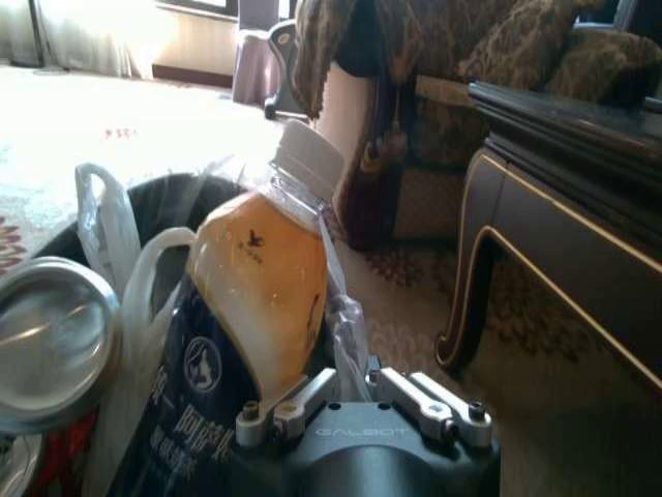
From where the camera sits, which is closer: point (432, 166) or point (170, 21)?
point (432, 166)

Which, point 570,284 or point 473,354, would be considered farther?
point 473,354

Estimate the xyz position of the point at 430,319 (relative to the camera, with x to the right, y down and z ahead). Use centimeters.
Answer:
(27.6, 13.8, 96.2)

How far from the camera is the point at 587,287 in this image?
1.653 ft

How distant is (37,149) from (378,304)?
5.187ft

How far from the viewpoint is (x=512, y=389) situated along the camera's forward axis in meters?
0.81

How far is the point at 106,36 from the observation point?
9.330 ft

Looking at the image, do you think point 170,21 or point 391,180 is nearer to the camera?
point 391,180

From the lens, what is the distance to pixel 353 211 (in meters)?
1.17

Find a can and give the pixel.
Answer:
[47, 341]

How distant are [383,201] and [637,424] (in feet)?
2.60

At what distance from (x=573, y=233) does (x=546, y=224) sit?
4.8 cm

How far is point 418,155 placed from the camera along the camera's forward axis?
3.619 ft

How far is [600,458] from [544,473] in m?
0.16

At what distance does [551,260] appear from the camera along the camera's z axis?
0.56 m

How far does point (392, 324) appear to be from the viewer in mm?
921

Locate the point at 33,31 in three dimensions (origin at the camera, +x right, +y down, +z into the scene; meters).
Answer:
(-2.477, -1.377, 2.771)

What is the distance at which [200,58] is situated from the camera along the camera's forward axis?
3.15 m
